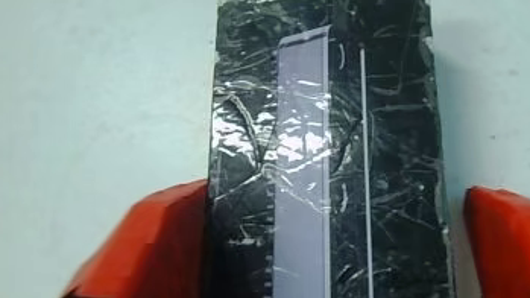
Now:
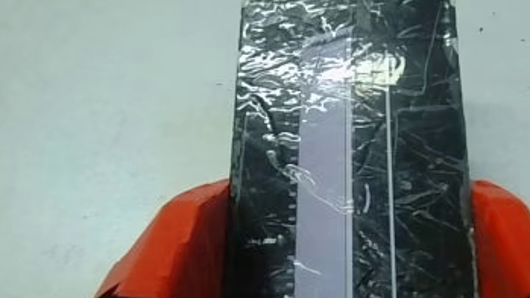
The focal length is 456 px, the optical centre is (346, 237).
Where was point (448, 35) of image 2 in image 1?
moved
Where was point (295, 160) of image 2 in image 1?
moved
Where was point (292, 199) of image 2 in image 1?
moved
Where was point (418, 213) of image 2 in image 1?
moved
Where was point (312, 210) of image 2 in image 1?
moved
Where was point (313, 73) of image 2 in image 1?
moved
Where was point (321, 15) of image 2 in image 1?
moved
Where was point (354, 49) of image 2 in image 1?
moved
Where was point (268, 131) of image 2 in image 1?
moved
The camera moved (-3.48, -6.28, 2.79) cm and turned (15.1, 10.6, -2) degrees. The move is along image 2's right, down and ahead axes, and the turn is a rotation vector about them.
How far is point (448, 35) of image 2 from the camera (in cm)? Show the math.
Match in image 1: it moved, so can't triangulate
Depth by eye ≈ 12.5 cm
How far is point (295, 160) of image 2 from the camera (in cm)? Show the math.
Match in image 1: it moved, so can't triangulate
Depth by eye ≈ 11.5 cm
